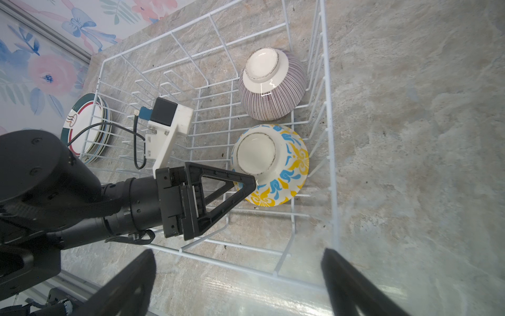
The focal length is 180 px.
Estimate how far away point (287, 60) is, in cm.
25.3
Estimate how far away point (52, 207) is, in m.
0.129
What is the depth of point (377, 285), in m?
0.210
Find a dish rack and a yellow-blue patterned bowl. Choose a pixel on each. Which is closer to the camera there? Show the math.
Dish rack: at (195, 43), depth ≈ 45.9 cm
Yellow-blue patterned bowl: at (269, 153), depth ≈ 21.4 cm
Comparison: 21.4 < 45.9
Answer: yellow-blue patterned bowl
